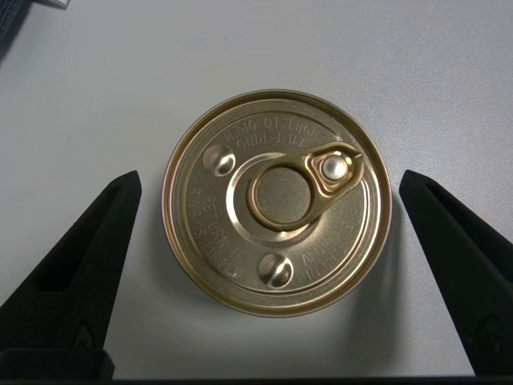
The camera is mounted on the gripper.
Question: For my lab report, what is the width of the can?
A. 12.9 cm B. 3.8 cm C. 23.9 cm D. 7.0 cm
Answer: D

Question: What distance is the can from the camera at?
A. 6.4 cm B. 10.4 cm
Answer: B

